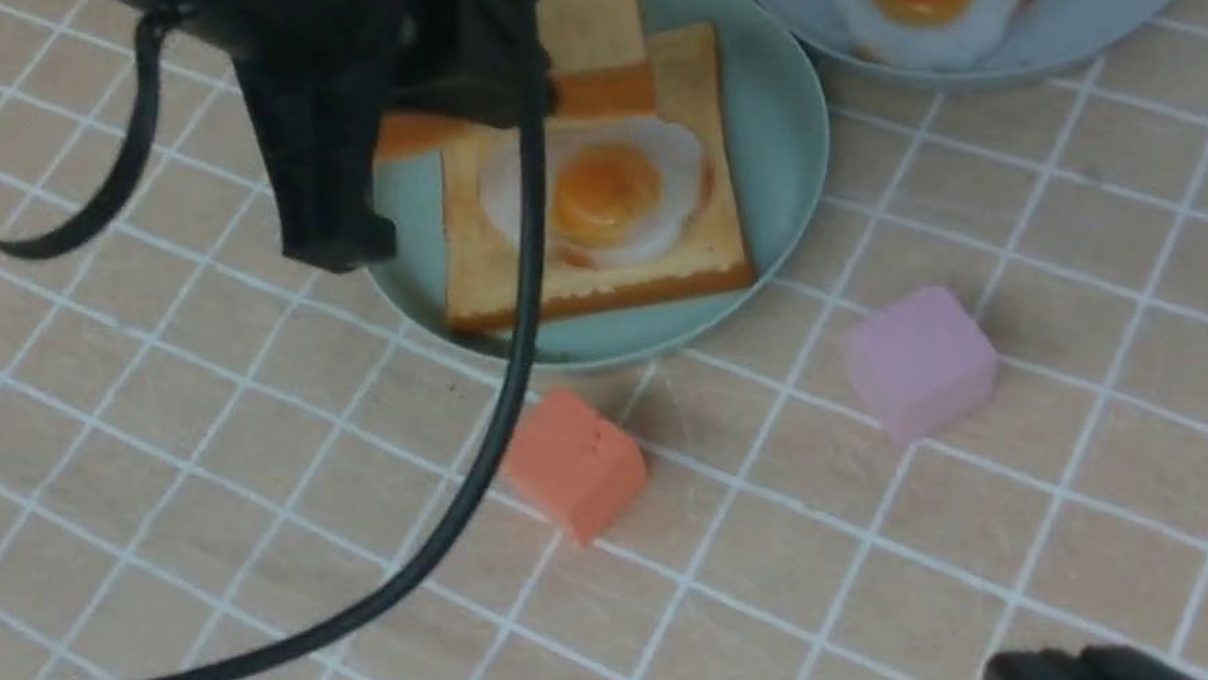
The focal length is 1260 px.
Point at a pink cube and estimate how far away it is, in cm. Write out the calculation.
Position in the image: (922, 360)
Endpoints: (863, 402), (977, 326)
Size in the image = sqrt((977 - 863)^2 + (402 - 326)^2) = 137 px
Real size: about 4.4 cm
Distance from the camera = focal length * real size / size in the image = 1260 * 4.4 / 137 = 40.5 cm
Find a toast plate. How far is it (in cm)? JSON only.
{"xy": [774, 99], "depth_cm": 49.0}
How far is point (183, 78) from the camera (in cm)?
56.7
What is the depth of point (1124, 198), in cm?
45.2
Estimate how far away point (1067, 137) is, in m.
0.467
